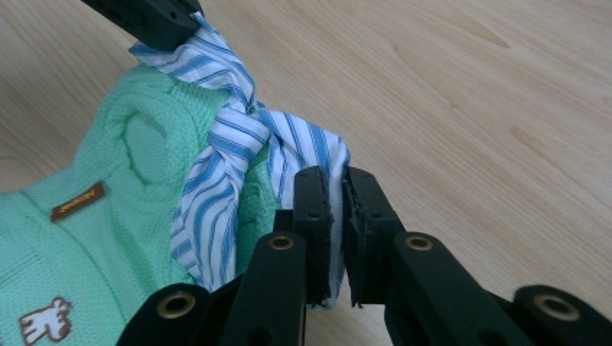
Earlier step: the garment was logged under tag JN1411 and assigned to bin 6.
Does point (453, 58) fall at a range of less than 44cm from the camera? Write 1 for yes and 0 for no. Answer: 1
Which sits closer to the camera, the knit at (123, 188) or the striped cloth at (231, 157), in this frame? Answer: The striped cloth
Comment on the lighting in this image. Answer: The lighting is soft and fairly dim, with no harsh glare.
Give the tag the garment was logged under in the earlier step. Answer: The garment was logged under tag JN1411.
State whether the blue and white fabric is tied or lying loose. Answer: tied in a knot
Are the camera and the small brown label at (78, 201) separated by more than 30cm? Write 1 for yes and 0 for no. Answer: 0
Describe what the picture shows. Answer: Black gripper jaws hold a blue and white striped cloth tied around a mint green knitted item on a light wood-grain surface.
